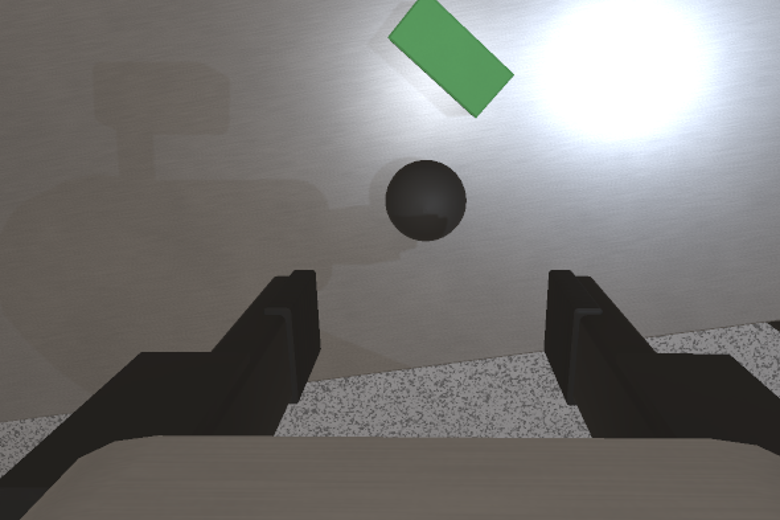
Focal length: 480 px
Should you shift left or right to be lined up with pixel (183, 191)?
left

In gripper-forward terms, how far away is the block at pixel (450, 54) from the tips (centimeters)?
9.3 cm

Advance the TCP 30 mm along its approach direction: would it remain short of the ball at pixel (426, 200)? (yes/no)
yes

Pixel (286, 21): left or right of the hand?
left

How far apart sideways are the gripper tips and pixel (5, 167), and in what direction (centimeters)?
left by 22.7 cm

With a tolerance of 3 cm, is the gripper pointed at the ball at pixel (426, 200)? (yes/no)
yes

